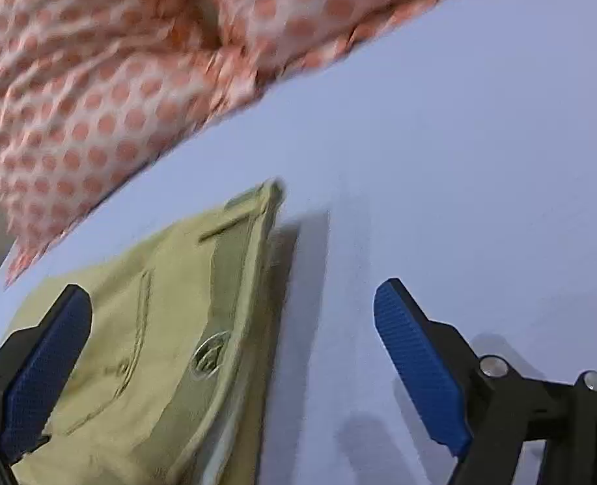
Prompt: Find the depth of the spot at pixel 114,2. In centimeters, please. A rough figure will do. Spell it out.
Response: forty-one centimetres

Prompt: Which one is more in the foreground, the spot at pixel 291,161 or the spot at pixel 228,416?
Response: the spot at pixel 228,416

Prompt: For this image, determine the depth of the spot at pixel 124,64. In centimeters, please. A rough figure will do. Spell it out.
Response: forty-four centimetres

Prompt: From this vantage point, how far off is the spot at pixel 104,15? In centimeters, please. A rough figure will do. Spell it out.
Response: forty-one centimetres

Prompt: Between the spot at pixel 383,23 and the spot at pixel 537,134, which is at greater depth?
Response: the spot at pixel 383,23

